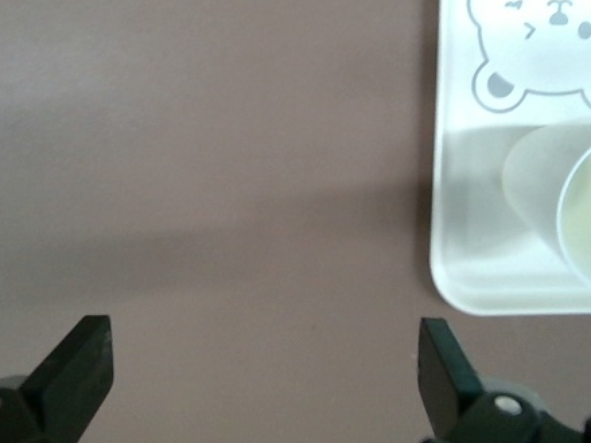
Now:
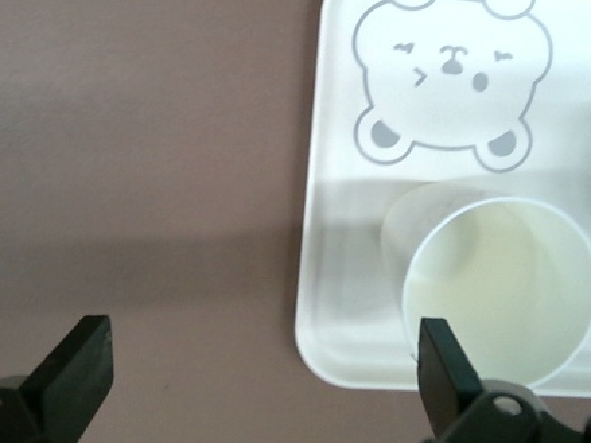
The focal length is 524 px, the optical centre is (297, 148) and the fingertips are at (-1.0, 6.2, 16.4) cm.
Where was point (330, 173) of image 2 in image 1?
[452, 124]
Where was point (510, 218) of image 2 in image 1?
out of view
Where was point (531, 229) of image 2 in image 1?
out of view
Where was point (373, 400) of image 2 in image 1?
[502, 324]
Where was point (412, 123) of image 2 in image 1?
[524, 73]
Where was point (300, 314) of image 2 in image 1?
[434, 254]
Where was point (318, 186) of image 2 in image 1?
[445, 137]
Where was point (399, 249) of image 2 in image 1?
[528, 186]
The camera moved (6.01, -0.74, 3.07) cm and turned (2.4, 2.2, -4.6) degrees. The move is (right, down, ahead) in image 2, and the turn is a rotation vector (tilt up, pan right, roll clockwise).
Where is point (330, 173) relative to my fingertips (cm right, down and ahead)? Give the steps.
Same point in image 1: (452, 124)
Lens distortion: small
Without the rotation = (452, 124) rotated by (-2.4, -2.2, 4.6) degrees = (431, 158)
Shift in x = 431 − 330 = 101 px
Pixels from centre = 431 − 297 = 134 px
Depth = (focal length × move right − pixels from centre × move ahead) / shift = (524 × 6.01 − 134 × 3.07) / 101 = (3149.24 − 411.38) / 101 = 2737.86 / 101 = 27.1 cm
Right of the camera = (x − centre x) × depth / focal length = (330 − 297) × 27.1 / 524 = 1.7 cm
Down from the camera = (y − centre y) × depth / focal length = (173 − 148) × 27.1 / 524 = 1.3 cm
From the fingertips = (right, down, depth) − fingertips = (1.7, 1.3, 27.1) − (-1.0, 6.2, 16.4) = (2.7, -4.9, 10.7) cm
If I closed now, would that point be between the fingertips? no
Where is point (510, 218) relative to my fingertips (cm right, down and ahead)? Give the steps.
Same point in image 1: out of view, so can't triangulate
Depth by eye ≈ 24.8 cm
Right of the camera = (x − centre x) × depth / focal length = (510 − 297) × 24.8 / 524 = 10.1 cm
Down from the camera = (y − centre y) × depth / focal length = (218 − 148) × 24.8 / 524 = 3.3 cm
From the fingertips = (right, down, depth) − fingertips = (10.1, 3.3, 24.8) − (-1.0, 6.2, 16.4) = (11.1, -2.9, 8.4) cm
If I closed now, would that point be between the fingertips? no
